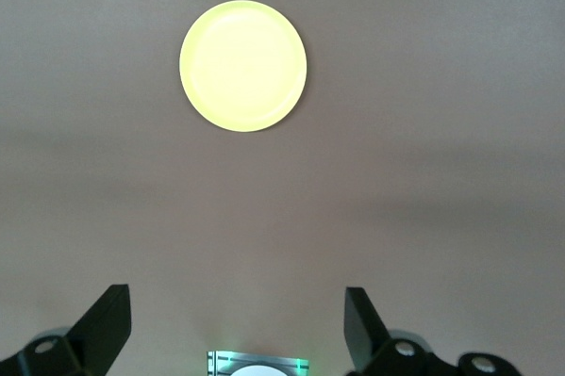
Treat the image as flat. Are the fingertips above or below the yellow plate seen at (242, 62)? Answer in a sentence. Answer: In the image, the fingertips are below the yellow plate seen at (242, 62).
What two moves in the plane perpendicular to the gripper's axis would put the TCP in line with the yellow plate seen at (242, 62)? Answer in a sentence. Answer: In the gripper frame, pointing the fingers straight at the yellow plate seen at (242, 62) calls for a shift of 1.9 cm left and 16.4 cm up.
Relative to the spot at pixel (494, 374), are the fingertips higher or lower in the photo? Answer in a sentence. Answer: In the photo, the fingertips appear higher than the spot at pixel (494, 374).
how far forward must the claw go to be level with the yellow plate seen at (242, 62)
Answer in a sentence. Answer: In the pointing direction, the distance still to close between the jaws and the yellow plate seen at (242, 62) is 39.8 cm.
